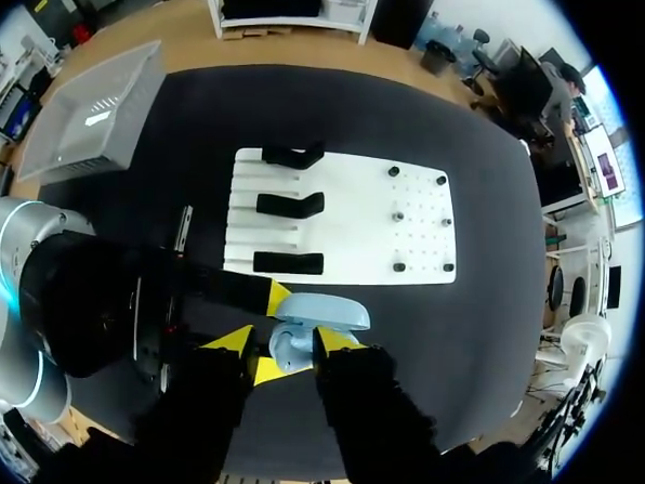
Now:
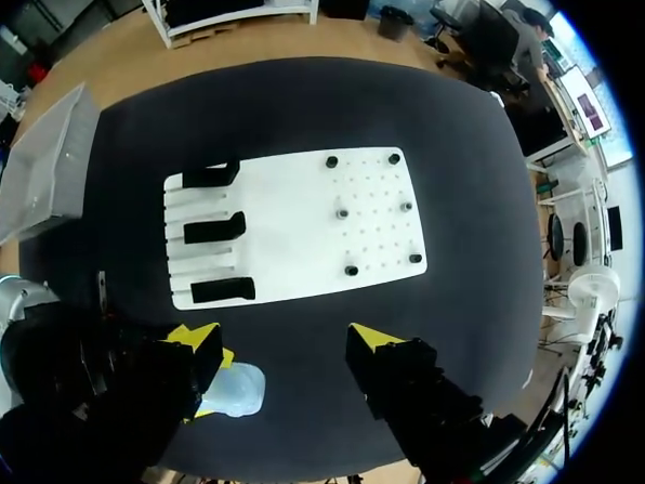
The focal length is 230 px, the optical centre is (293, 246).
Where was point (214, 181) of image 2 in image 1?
[292, 162]
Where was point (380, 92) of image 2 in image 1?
[434, 121]
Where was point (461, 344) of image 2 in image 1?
[472, 355]
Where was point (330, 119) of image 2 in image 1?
[393, 135]
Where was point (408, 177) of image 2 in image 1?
[450, 198]
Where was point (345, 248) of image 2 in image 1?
[395, 247]
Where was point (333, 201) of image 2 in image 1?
[391, 205]
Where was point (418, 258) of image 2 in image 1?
[450, 267]
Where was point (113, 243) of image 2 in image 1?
[162, 200]
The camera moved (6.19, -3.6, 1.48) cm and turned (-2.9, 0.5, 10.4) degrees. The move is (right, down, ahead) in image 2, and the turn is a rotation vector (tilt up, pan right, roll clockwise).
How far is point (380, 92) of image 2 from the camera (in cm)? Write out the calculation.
In image 1: (434, 121)
Lens distortion: too large to triangulate
Estimated depth ~ 26.2 cm
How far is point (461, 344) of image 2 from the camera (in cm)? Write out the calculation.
In image 1: (472, 355)
Lens distortion: too large to triangulate
Estimated depth ~ 23.8 cm
